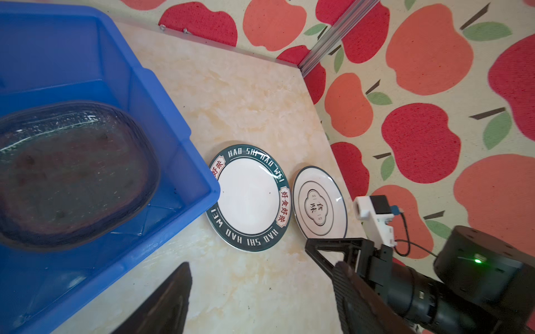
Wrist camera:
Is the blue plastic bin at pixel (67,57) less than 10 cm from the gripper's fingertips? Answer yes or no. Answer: No
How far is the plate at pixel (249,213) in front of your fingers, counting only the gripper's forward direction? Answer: 20.3 cm
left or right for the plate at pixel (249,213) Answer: Left
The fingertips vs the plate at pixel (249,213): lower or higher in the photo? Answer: Lower
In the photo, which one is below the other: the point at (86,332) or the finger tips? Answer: The point at (86,332)
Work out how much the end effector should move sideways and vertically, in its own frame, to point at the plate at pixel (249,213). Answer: 2.2 cm to the left; 14.0 cm down
